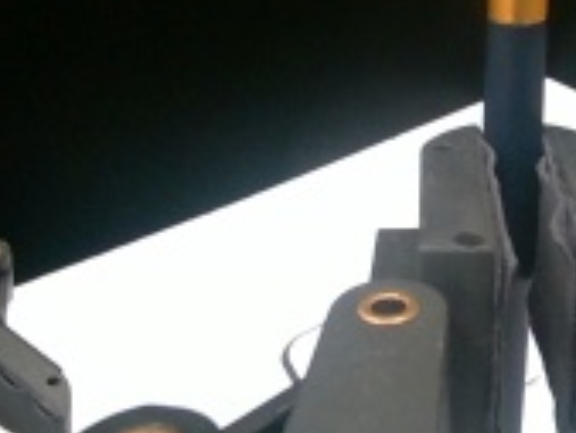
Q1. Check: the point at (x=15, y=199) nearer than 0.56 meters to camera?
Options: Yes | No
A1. No

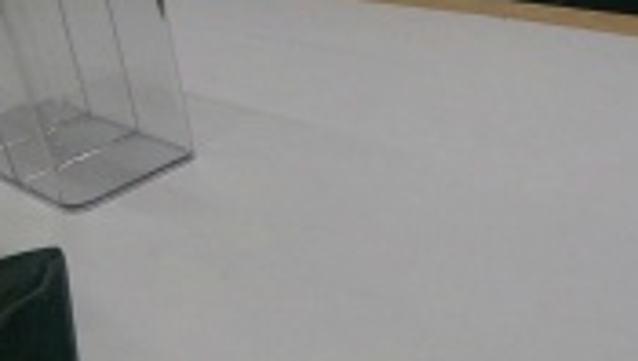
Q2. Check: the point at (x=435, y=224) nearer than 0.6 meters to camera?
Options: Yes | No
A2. Yes

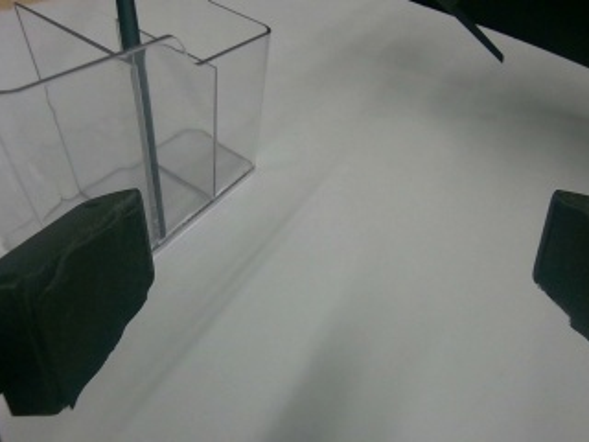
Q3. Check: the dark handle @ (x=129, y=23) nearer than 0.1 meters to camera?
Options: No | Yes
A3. No

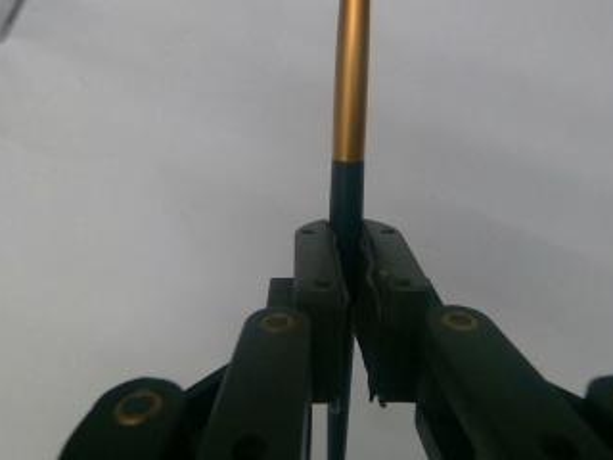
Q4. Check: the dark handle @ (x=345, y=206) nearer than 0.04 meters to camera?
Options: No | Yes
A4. No

